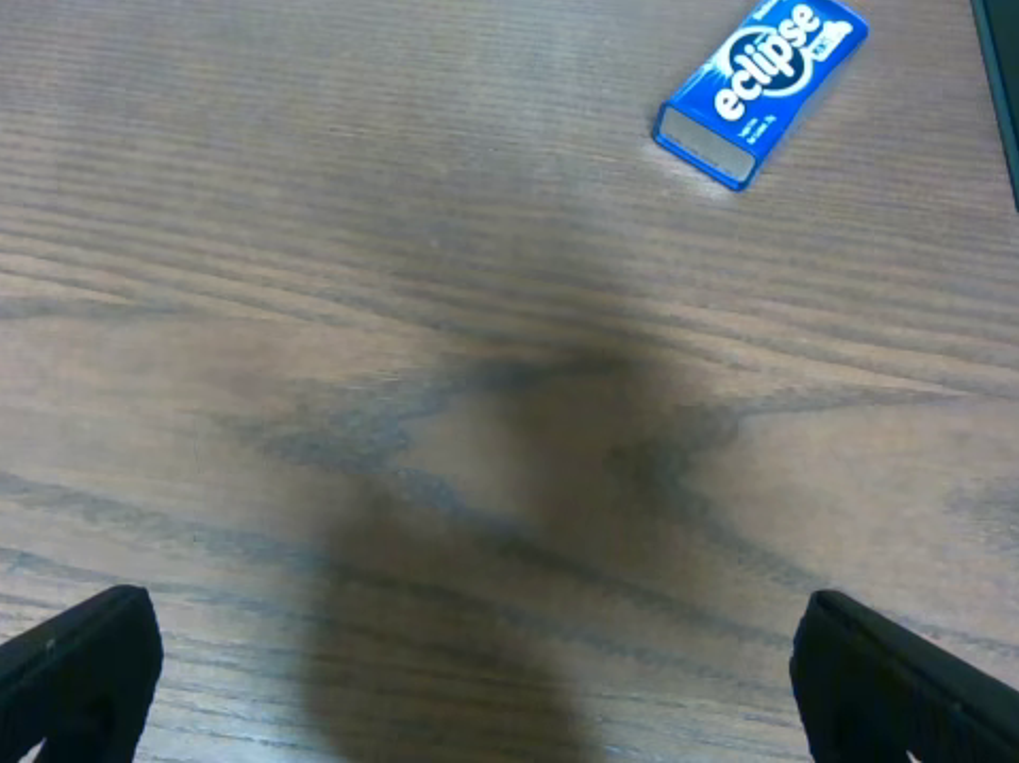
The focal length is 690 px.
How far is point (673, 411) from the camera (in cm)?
21.2
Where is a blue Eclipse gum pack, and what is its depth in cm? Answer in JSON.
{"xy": [724, 122], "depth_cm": 22.6}
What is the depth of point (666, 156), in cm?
24.7
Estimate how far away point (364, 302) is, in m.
0.225
